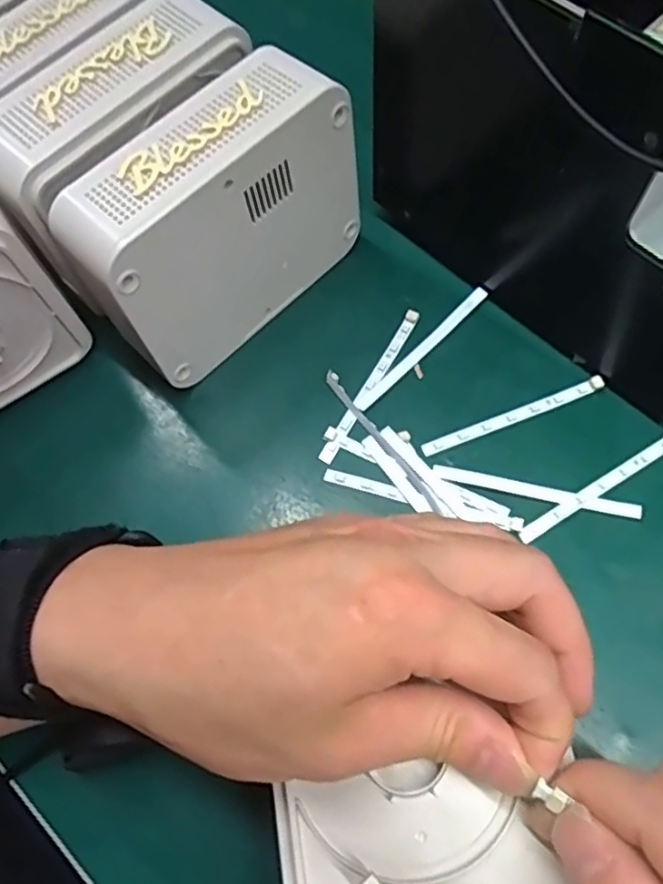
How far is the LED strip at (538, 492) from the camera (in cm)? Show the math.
Endpoints: (433, 471), (642, 513)
True size ≈ 9.3 cm
Apparent size = √((642 - 433)² + (513 - 471)²) = 213 px
Focal length ≈ 640 px
Distance = focal length · true size / apparent size = 640 · 9.3 / 213 = 27.9 cm
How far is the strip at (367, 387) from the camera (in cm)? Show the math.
Endpoints: (414, 310), (320, 460)
True size ≈ 8.4 cm
Apparent size = √((414 - 320)² + (460 - 310)²) = 177 px
Distance = focal length · true size / apparent size = 640 · 8.4 / 177 = 30.4 cm
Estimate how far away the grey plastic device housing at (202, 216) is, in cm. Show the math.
Endpoints: (88, 287), (348, 92)
True size ≈ 14.4 cm
Apparent size = √((348 - 88)² + (287 - 92)²) = 325 px
Distance = focal length · true size / apparent size = 640 · 14.4 / 325 = 28.4 cm
